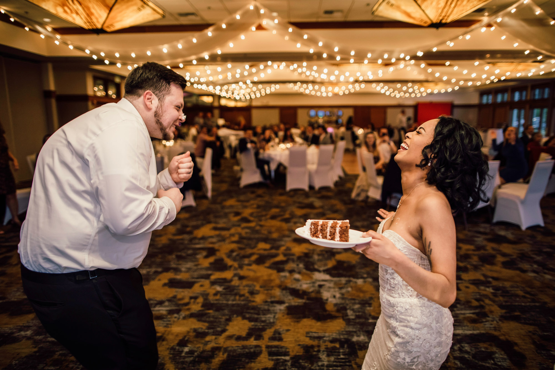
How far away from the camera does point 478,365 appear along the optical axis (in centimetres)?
209

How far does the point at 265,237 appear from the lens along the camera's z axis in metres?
4.41

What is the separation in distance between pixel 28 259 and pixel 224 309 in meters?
1.80

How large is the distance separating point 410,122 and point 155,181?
66.6 feet

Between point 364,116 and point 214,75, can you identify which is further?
point 364,116

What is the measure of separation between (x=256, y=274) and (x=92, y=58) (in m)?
7.42

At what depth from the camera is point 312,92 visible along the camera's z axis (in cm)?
1700

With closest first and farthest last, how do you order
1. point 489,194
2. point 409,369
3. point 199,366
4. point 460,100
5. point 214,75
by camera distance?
point 409,369
point 199,366
point 489,194
point 214,75
point 460,100

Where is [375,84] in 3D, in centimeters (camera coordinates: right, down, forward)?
(450, -462, 1502)

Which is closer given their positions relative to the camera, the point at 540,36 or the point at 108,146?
the point at 108,146

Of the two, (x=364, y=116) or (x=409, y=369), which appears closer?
(x=409, y=369)

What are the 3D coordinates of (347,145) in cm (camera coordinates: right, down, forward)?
(354, -199, 1650)

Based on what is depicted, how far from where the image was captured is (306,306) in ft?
9.10

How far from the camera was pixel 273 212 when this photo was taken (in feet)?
18.2

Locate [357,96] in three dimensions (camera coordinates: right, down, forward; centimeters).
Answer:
(515, -570, 2108)

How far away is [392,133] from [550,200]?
8836 mm

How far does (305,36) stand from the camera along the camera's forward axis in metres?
6.21

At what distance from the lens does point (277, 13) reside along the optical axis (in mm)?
7102

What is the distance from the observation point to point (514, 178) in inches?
207

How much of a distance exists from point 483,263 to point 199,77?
9.28 m

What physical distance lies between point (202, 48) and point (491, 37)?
6.36 meters

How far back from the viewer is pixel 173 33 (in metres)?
7.75

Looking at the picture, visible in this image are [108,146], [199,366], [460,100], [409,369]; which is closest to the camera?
[108,146]
